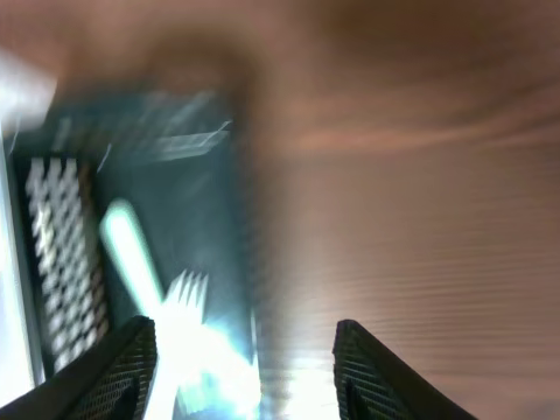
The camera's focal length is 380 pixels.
[INFO] the surface at column 394, row 139 observed depth: 0.26m
[INFO] the surface at column 223, row 30 camera distance: 0.25m
[INFO] spatial distance the surface at column 98, row 246 to the surface at column 159, row 167: 0.07m
